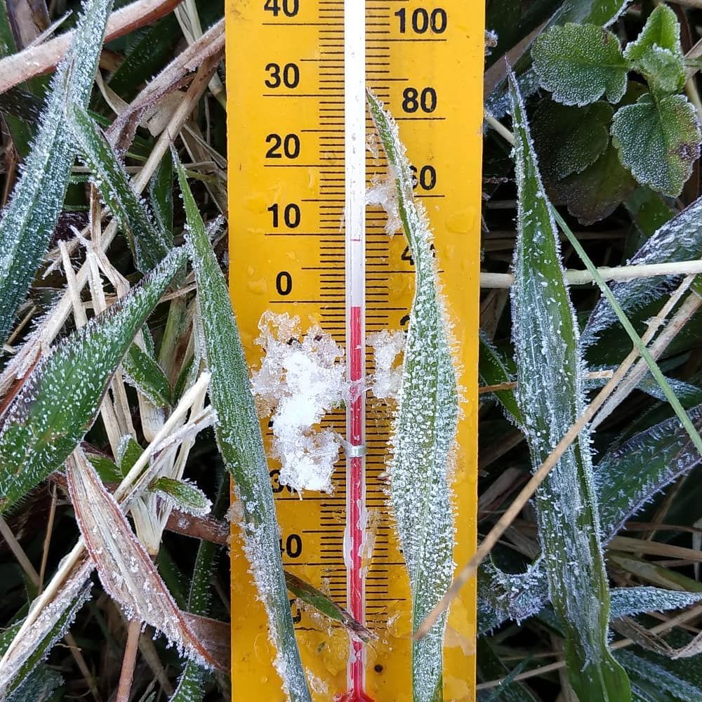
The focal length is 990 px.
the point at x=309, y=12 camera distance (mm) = 165
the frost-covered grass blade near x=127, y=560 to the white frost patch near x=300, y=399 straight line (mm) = 38
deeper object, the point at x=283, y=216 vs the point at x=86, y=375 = point at x=283, y=216
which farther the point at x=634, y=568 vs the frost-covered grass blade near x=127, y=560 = point at x=634, y=568
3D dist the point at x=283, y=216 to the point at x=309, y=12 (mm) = 34
